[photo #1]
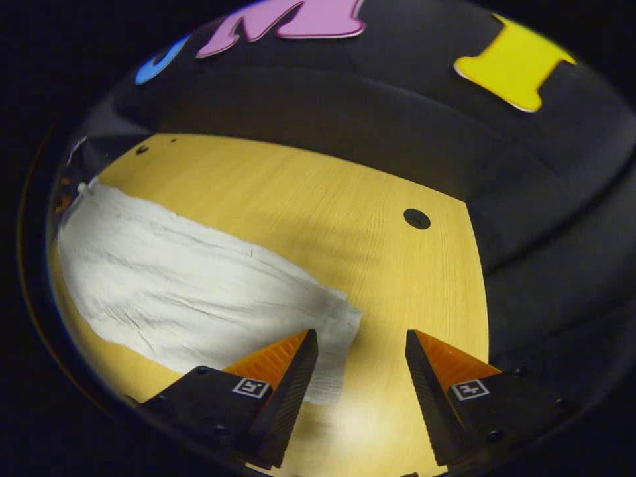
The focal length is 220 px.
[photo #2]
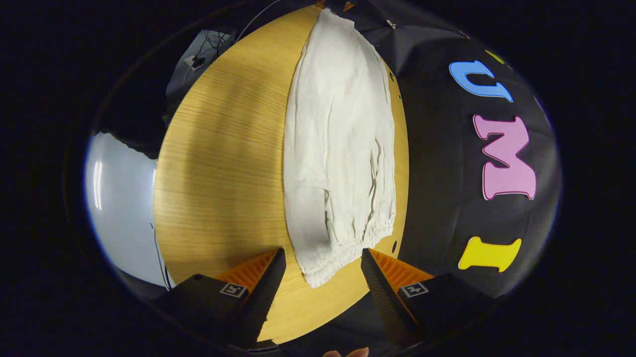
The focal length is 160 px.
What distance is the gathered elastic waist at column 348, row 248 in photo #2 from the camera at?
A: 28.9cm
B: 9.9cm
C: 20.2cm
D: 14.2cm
C
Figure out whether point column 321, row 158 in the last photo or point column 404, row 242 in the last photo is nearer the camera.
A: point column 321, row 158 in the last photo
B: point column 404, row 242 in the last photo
A
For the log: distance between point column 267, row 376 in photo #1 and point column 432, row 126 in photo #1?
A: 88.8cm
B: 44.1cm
B
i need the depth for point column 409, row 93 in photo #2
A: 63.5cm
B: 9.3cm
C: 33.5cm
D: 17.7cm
A
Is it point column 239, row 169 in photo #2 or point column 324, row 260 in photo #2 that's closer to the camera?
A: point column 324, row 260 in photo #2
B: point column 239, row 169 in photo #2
B
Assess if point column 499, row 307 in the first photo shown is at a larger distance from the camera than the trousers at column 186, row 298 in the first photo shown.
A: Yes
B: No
A
